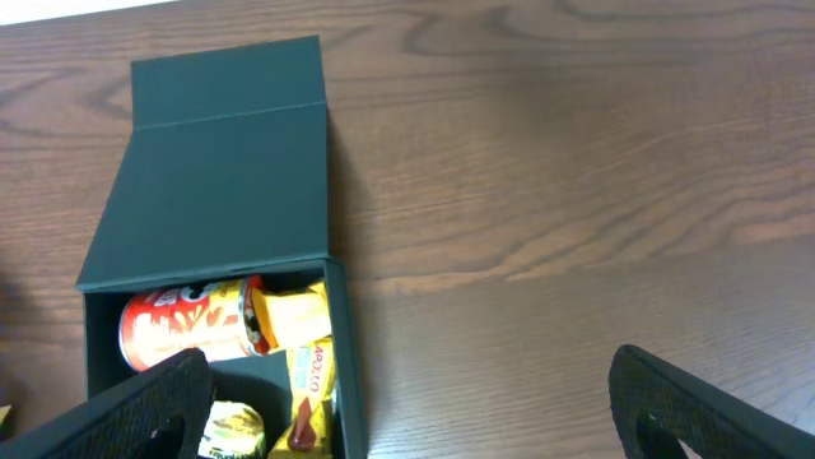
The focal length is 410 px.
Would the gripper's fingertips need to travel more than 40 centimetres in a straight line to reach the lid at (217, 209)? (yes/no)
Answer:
no
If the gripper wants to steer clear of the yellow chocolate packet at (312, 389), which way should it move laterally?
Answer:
right
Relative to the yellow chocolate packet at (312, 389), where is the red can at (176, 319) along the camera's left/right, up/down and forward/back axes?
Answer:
left 10.1 centimetres, up 6.8 centimetres, back 3.3 centimetres
